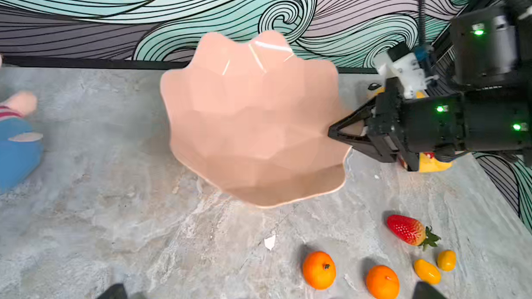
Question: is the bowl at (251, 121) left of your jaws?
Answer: yes

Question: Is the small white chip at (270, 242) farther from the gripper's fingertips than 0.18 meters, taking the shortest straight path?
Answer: yes

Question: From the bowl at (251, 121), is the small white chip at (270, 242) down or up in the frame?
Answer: down

